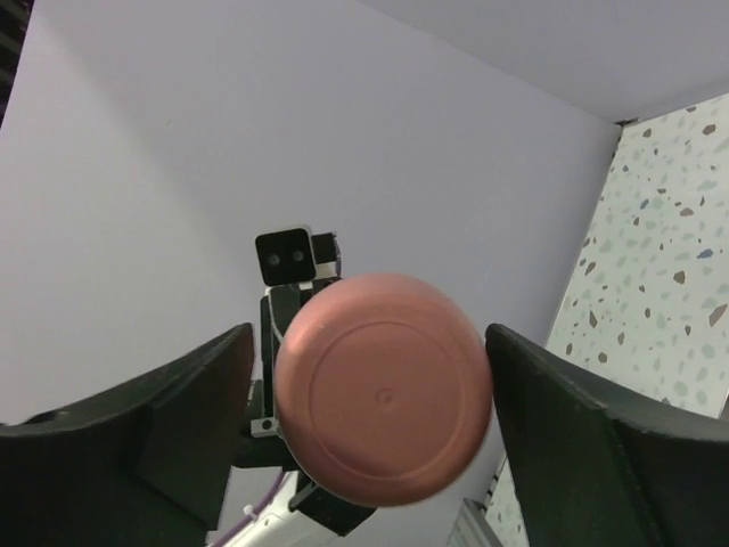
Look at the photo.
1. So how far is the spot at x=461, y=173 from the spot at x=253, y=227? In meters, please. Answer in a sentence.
Taking depth into account, the spot at x=461, y=173 and the spot at x=253, y=227 are 0.357 meters apart.
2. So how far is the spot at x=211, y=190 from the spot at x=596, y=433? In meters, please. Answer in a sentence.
Taking depth into account, the spot at x=211, y=190 and the spot at x=596, y=433 are 0.707 meters apart.
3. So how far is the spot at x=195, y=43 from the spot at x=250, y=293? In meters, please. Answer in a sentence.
Taking depth into account, the spot at x=195, y=43 and the spot at x=250, y=293 are 0.388 meters apart.
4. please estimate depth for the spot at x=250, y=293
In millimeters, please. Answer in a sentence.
The spot at x=250, y=293 has a depth from the camera of 722 millimeters.
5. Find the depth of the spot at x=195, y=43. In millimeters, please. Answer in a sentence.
The spot at x=195, y=43 lies at roughly 670 millimeters from the camera.
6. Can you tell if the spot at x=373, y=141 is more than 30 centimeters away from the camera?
Yes.
